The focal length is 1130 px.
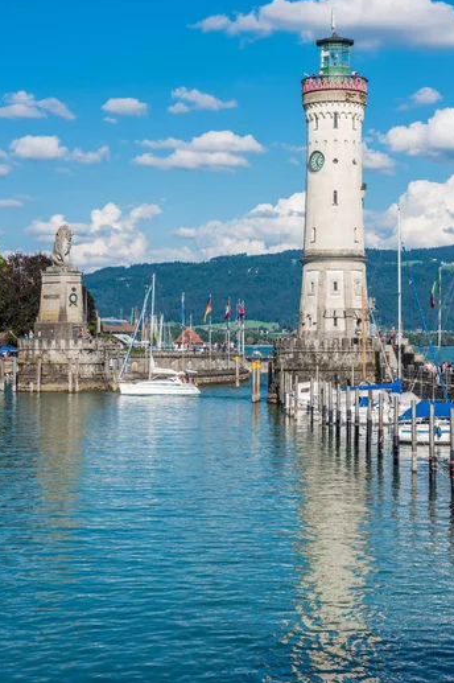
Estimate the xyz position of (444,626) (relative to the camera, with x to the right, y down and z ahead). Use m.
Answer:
(5.09, 6.68, 26.55)

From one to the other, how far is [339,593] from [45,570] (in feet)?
27.0

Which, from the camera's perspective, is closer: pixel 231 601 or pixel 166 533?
pixel 231 601

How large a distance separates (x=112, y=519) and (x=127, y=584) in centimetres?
943

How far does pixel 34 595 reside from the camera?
28925 millimetres

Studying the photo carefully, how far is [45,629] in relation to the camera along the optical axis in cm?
2619

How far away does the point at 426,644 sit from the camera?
25.2m

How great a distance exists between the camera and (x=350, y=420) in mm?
64259

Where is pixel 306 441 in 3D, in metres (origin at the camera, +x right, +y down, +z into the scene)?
(4.57, 5.74, 64.68)

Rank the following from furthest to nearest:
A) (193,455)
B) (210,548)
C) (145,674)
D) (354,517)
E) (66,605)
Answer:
(193,455), (354,517), (210,548), (66,605), (145,674)

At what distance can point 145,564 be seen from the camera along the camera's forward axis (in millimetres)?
32149

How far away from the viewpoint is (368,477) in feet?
164

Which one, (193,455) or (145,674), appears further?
(193,455)

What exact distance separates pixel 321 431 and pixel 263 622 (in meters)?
43.8

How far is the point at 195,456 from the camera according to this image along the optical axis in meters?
58.3

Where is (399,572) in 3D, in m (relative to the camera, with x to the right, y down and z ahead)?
(4.80, 6.43, 31.52)

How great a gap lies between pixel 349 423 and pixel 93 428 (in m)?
18.2

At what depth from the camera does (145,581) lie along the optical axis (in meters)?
30.1

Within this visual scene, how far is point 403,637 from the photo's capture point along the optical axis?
84.4ft

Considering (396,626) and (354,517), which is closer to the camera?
(396,626)

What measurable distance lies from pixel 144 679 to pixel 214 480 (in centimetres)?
2611

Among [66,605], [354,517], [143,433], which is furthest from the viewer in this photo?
[143,433]

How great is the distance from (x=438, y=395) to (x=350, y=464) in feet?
73.2
